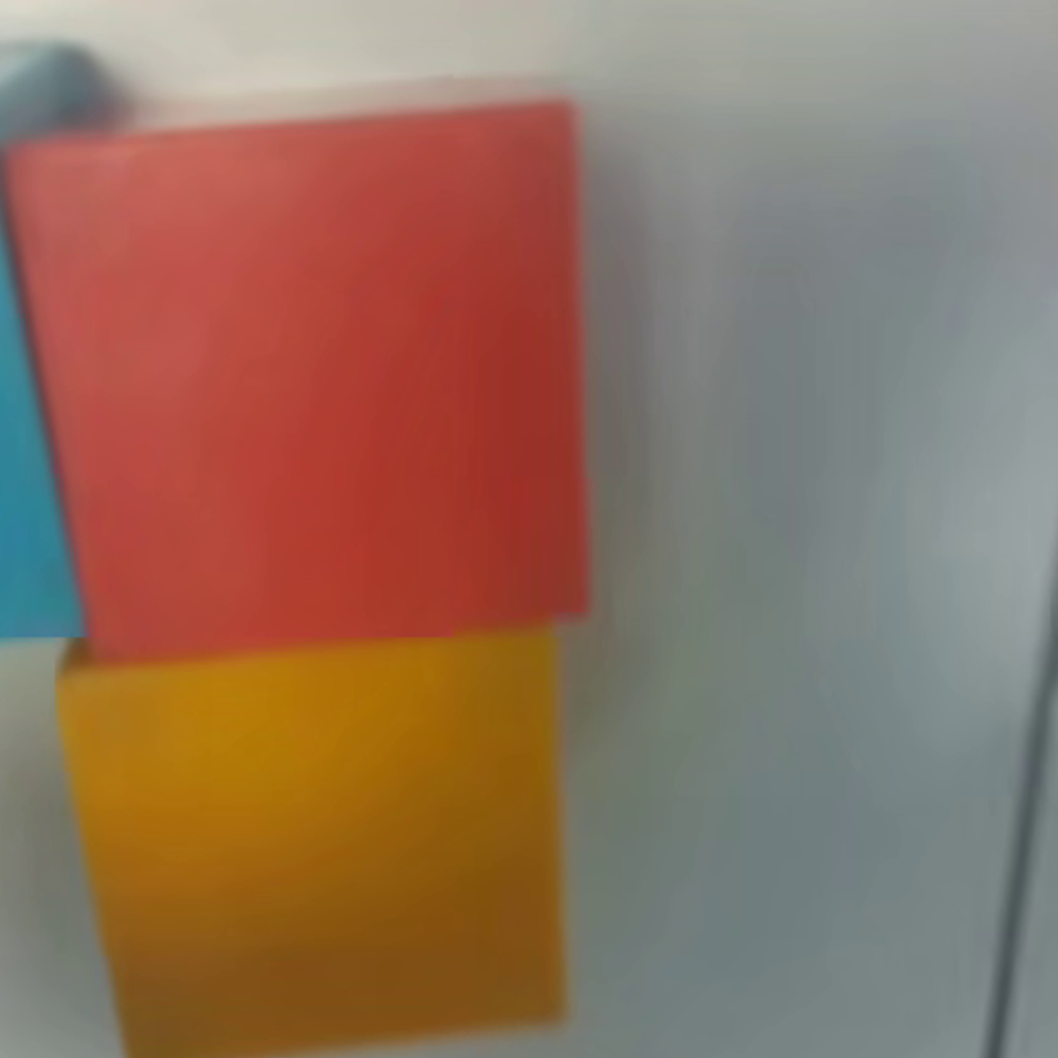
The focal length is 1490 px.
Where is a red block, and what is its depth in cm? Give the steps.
Position in the image: (307, 324)
Edges: (47, 402), (578, 363)
Size in the image = sqrt((578 - 47)^2 + (402 - 363)^2) = 532 px
Physical size ≈ 3.9 cm
Distance from the camera = focal length * physical size / size in the image = 1490 * 3.9 / 532 = 10.9 cm
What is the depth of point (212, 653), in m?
0.120
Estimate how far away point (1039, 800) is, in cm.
18.2
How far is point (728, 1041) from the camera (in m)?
0.191
